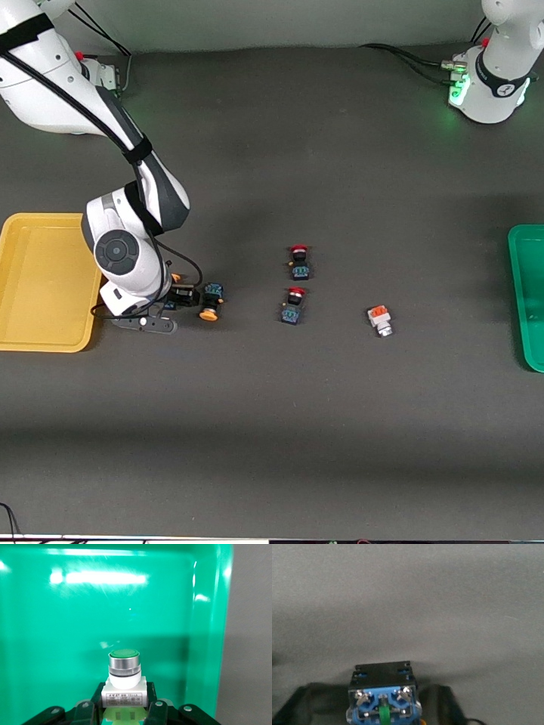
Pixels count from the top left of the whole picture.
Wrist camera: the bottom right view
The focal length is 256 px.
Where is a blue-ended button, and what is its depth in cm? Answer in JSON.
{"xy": [385, 714], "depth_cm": 12.6}
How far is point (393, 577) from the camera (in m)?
0.14
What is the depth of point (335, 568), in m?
0.14
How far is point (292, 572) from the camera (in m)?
0.14
